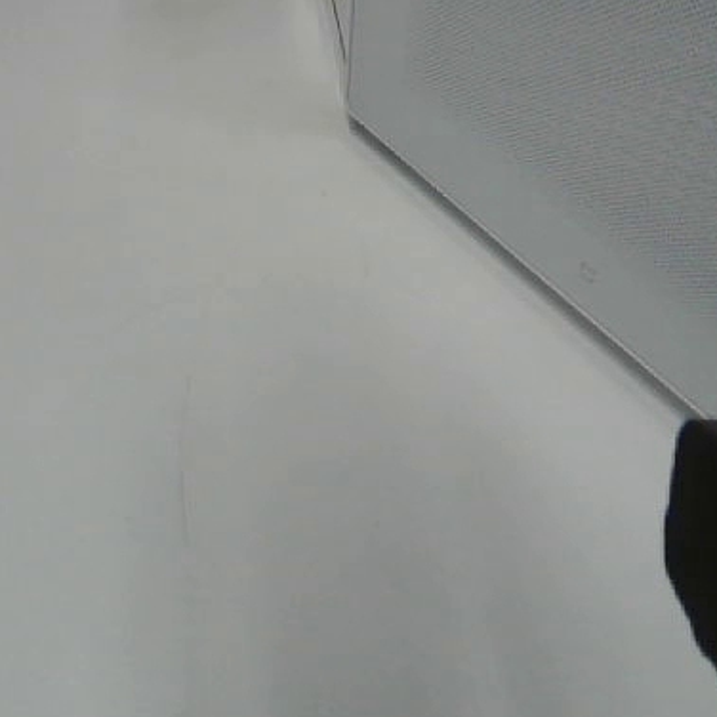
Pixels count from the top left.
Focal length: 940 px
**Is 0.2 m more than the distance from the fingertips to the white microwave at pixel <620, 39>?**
No.

